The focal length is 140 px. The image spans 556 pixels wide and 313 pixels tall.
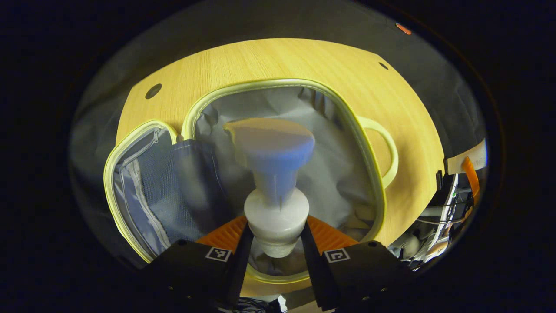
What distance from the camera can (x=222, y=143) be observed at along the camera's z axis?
20.9 centimetres

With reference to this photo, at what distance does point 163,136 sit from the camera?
153 millimetres

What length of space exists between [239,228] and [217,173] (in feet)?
0.365

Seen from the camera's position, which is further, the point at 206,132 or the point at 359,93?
the point at 359,93

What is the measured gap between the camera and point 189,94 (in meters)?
0.231

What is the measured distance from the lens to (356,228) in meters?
0.180

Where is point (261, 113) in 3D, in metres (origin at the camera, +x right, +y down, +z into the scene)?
(-0.026, -0.088, 0.221)

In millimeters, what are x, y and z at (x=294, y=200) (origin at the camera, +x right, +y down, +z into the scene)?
(13, 34, 97)

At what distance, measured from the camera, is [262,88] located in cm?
17.7

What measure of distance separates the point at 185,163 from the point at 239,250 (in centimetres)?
12.2

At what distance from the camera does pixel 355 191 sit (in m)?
0.193

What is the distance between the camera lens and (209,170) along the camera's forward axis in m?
0.165

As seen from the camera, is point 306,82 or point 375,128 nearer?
point 306,82

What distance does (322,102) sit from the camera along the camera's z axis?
20.2 centimetres

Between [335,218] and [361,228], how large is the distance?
0.058m

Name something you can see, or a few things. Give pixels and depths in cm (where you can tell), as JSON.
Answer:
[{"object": "white pump bottle", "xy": [276, 217], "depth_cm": 8.7}, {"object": "open pale-yellow suitcase", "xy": [374, 174]}]

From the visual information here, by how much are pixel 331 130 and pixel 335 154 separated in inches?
1.77

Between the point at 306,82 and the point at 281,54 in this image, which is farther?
the point at 281,54
